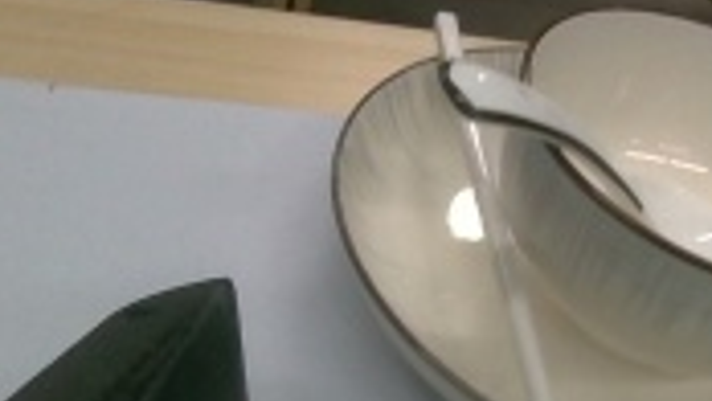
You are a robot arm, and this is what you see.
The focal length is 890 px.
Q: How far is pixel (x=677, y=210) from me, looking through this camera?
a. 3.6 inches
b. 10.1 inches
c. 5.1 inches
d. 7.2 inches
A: b. 10.1 inches
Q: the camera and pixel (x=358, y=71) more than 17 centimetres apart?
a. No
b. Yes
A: b. Yes
